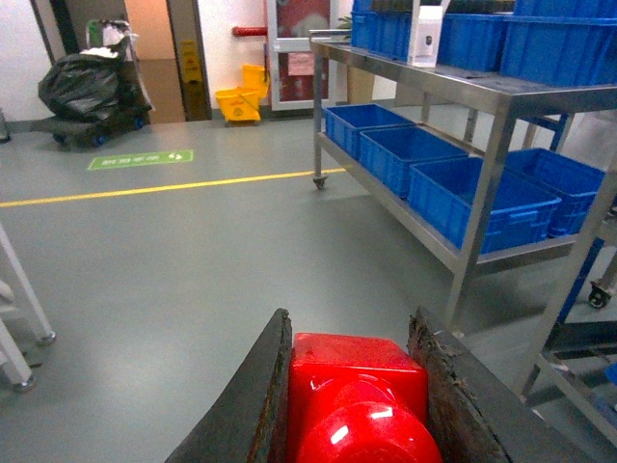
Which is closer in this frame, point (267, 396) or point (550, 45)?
point (267, 396)

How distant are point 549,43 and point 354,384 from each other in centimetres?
138.0

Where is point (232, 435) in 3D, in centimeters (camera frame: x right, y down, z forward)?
(-1.3, 3.1, 6.2)

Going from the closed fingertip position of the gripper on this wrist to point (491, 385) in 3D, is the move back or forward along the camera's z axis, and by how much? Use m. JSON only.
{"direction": "back", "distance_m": 0.031}

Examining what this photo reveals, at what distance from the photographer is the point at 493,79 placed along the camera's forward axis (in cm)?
117.7

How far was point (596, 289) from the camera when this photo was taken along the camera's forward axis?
1590 millimetres

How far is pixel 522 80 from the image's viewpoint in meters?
1.19

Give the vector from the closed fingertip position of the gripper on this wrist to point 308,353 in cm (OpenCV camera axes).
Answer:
(-1.0, 0.3, -1.2)

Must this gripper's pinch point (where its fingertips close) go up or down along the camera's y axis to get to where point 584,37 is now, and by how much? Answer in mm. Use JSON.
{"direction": "up", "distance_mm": 564}

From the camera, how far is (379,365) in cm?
8.6

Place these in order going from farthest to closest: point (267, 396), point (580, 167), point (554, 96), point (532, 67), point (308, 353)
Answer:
point (580, 167) > point (532, 67) > point (554, 96) > point (308, 353) > point (267, 396)

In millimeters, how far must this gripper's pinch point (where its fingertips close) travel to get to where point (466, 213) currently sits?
1216

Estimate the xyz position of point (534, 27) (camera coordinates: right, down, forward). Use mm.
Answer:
(663, -644, 1156)

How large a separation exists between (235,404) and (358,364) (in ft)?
0.10

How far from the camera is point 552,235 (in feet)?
4.42

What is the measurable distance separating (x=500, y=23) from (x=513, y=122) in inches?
21.19

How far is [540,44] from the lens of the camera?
1148mm

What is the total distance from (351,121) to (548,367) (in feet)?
5.62

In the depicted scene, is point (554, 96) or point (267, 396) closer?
point (267, 396)

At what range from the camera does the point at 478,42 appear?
4.397 feet

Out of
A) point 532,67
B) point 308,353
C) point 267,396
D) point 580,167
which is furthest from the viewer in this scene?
point 580,167

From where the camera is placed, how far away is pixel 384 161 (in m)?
1.68

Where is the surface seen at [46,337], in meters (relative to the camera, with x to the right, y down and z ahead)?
(-0.989, 0.356, 1.431)

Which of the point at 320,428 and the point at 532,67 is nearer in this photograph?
the point at 320,428

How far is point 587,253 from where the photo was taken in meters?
0.89

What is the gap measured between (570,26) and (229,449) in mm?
1368

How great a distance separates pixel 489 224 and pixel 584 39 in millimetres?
543
